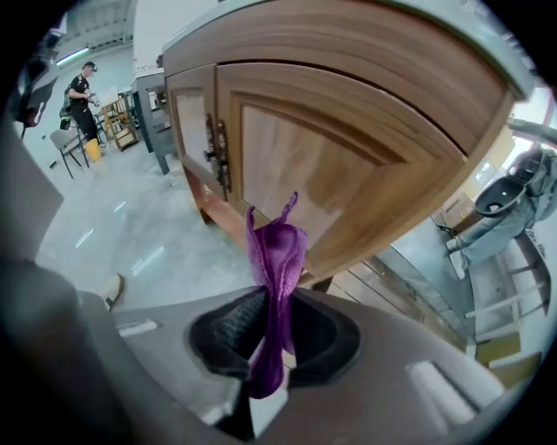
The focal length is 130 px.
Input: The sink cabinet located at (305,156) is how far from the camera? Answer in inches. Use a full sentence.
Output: In camera coordinates, the sink cabinet located at (305,156) has a depth of 5.4in.
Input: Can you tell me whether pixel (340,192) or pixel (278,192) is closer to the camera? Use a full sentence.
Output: Between pixel (340,192) and pixel (278,192), the lens is nearest to pixel (340,192).
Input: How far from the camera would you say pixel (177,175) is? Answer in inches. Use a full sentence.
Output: The distance from the camera to pixel (177,175) comes out to 35.7in.
